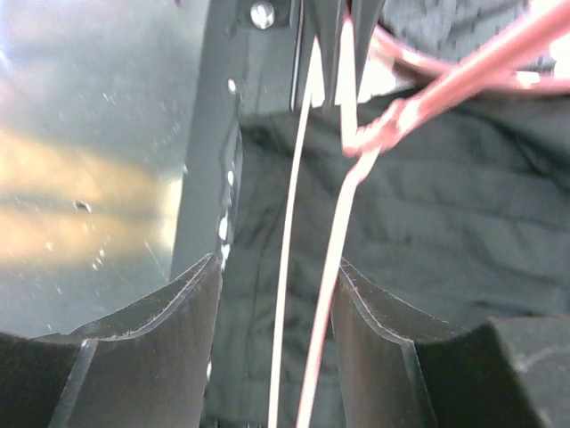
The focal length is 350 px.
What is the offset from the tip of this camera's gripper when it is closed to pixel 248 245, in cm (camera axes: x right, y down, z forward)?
(-3.4, 1.0, 20.4)

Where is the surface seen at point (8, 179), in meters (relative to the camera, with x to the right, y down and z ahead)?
(-0.381, -0.049, 0.471)

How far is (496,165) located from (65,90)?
0.548 m

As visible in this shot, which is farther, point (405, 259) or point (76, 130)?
point (76, 130)

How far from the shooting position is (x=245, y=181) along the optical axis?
41.4 cm

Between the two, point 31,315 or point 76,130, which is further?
point 76,130

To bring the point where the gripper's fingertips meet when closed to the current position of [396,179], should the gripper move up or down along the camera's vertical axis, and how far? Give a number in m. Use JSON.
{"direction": "up", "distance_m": 0.056}

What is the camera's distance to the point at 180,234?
41.5cm

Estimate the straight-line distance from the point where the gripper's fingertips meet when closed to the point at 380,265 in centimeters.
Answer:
19.7

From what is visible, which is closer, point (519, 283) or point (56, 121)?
point (519, 283)

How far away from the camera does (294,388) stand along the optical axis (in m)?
0.324

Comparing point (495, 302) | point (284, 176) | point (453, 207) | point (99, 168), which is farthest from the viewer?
point (99, 168)

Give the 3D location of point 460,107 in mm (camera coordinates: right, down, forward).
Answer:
(175, -109, 349)

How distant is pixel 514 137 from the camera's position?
33.2 centimetres

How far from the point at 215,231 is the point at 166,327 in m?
0.332

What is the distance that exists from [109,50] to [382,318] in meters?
0.545

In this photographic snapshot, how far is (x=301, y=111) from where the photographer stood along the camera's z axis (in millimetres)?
398

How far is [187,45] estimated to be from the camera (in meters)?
0.459

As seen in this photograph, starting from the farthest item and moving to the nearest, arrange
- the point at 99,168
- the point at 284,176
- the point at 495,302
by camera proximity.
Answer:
the point at 99,168 > the point at 284,176 > the point at 495,302

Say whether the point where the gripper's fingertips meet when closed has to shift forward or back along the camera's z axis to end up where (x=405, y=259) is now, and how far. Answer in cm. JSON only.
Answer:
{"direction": "forward", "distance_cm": 17.0}

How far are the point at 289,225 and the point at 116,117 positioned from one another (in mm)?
285

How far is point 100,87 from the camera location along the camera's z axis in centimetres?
47.2

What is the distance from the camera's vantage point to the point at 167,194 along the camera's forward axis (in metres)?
0.427

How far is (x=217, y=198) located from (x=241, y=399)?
8.56 inches

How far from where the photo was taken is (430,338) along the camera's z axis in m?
0.063

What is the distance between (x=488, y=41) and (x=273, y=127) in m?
0.235

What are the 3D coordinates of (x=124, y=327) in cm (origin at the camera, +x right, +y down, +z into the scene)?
(-3.5, 2.4, 7.4)
